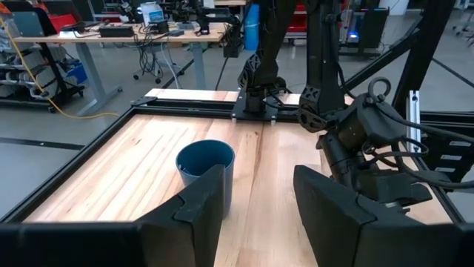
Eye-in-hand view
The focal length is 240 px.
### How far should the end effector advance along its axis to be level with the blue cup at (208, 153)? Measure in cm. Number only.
27.0

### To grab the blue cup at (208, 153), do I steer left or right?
left

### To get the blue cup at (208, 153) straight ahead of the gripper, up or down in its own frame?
down

